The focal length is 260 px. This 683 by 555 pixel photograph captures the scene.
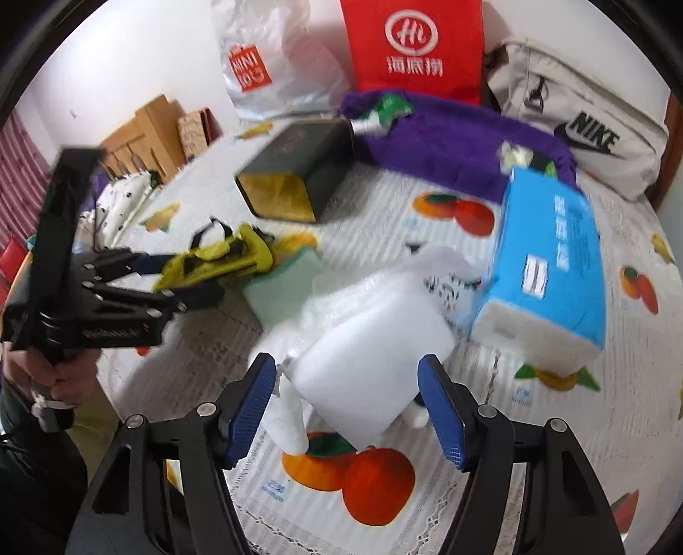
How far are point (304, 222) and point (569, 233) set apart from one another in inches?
9.05

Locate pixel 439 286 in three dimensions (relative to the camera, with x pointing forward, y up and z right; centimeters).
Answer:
(19.0, 0.3, 7.0)

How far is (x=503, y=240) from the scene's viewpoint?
0.143m

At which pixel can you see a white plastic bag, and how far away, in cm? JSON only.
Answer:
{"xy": [376, 354], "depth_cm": 12.3}

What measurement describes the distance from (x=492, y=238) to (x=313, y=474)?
236 millimetres

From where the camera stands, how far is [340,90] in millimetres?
386

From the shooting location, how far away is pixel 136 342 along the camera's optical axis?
4.23 inches

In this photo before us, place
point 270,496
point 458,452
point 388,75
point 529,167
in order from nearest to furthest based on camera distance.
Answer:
point 458,452, point 270,496, point 529,167, point 388,75

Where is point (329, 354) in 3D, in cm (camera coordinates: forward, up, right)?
(12.0, -3.0, -0.8)

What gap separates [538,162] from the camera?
0.230m

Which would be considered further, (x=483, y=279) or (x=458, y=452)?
(x=483, y=279)

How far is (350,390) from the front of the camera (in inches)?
4.69

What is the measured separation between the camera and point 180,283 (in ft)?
0.579

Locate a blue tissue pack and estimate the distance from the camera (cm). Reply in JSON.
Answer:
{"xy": [550, 260], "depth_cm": 12.3}

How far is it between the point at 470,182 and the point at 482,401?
0.205m

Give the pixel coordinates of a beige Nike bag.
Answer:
(588,124)

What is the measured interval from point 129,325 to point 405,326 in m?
0.146

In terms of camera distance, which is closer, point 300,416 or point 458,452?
point 458,452

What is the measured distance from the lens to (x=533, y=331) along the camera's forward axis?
0.395ft

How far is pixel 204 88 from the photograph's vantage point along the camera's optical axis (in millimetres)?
548
